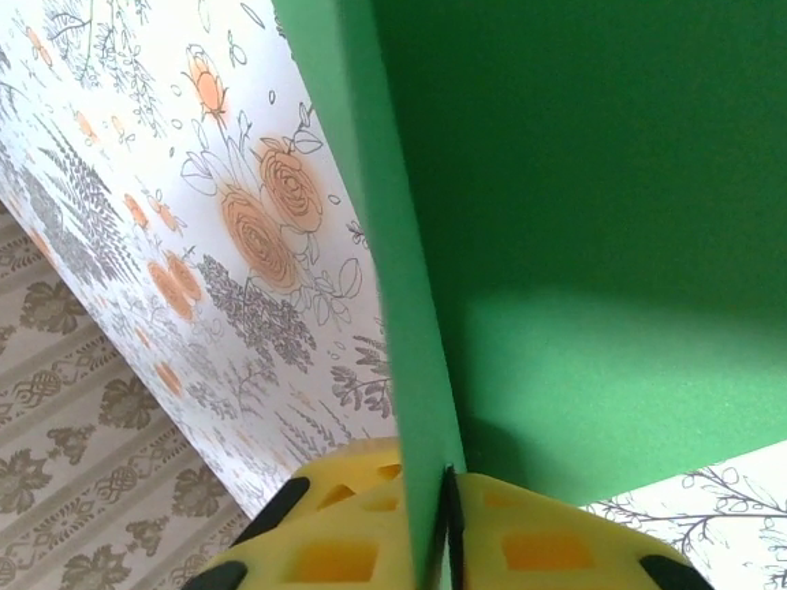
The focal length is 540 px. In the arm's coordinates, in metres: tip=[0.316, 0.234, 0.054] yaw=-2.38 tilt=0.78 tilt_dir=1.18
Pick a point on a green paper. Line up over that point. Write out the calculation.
Green paper: pixel (616, 130)
Spot straight below the gripper: (554, 374)
Error right in the picture ≈ 0.000 m
Error up in the picture ≈ 0.054 m
Picture right, in the arm's axes = (cos(yaw), sin(yaw)) = (cos(-2.38), sin(-2.38)) = (-0.724, -0.690)
Picture up, in the arm's axes = (-sin(yaw), cos(yaw)) = (0.690, -0.724)
Move = error right × picture right + error up × picture up = 0.000 × (-0.724, -0.690) + 0.054 × (0.690, -0.724) = (0.037, -0.039) m
Goal = tip + move = (0.316, 0.234) + (0.037, -0.039) = (0.353, 0.195) m
Distance to move = √(0.037² + (-0.039)²) = 0.054 m
Lined up already (within 0.02 m)? 0.054 ≥ 0.02, so no
